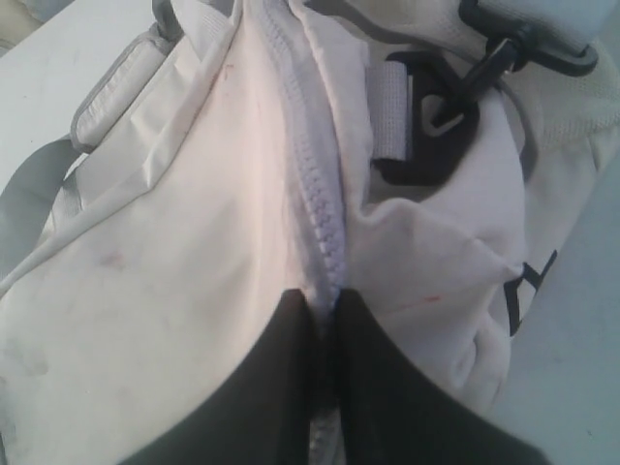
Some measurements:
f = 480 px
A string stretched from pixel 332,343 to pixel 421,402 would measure 23 mm.
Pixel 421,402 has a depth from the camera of 70 mm.
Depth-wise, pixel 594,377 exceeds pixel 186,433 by 160 mm.
